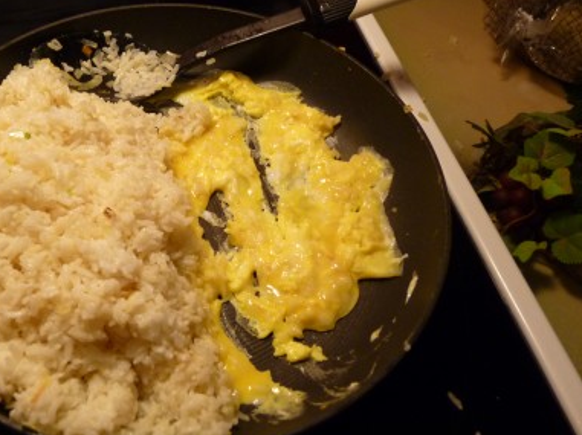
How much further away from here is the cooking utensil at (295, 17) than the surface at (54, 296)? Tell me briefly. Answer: by 0.116 metres
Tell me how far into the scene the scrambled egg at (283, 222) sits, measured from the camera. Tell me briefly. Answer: About 0.560 metres from the camera.
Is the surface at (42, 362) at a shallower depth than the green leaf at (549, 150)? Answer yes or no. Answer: Yes.
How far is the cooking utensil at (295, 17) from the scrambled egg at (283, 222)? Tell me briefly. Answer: Somewhere around 0.129 metres.
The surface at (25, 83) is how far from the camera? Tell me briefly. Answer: 0.562 metres.
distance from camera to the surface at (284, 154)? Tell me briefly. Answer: About 0.586 metres.
